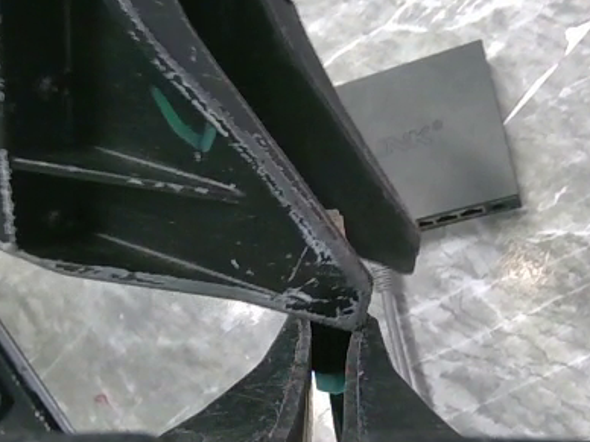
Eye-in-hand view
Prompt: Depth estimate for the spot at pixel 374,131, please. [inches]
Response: About 14.3 inches.

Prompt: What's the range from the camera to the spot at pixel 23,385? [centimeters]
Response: About 45.7 centimeters.

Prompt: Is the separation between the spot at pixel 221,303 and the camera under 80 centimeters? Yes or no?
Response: Yes.

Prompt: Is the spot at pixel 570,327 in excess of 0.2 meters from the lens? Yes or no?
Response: Yes.

